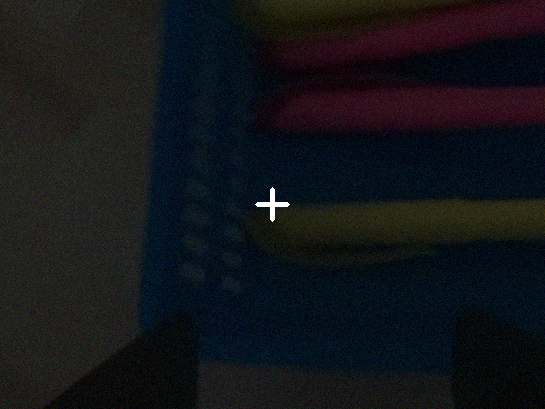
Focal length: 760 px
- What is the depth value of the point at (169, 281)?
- 17.2cm
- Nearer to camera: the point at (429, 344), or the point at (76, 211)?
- the point at (429, 344)
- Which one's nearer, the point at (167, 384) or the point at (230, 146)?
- the point at (167, 384)
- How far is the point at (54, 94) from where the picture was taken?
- 24.7cm
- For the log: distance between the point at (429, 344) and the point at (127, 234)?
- 10.8cm
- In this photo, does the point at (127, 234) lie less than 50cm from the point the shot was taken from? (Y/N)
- Y
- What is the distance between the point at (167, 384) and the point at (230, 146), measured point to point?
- 13.1cm
